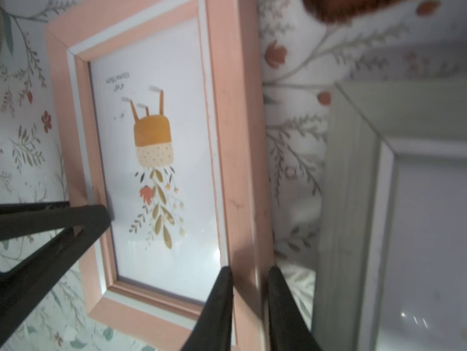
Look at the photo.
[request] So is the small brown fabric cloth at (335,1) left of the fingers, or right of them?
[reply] Hmm, right.
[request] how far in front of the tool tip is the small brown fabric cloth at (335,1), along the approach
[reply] 4.5 centimeters along the approach axis.
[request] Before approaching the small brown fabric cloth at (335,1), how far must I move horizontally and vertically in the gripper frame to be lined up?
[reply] Go 3.6 centimeters right and 10.6 centimeters up.
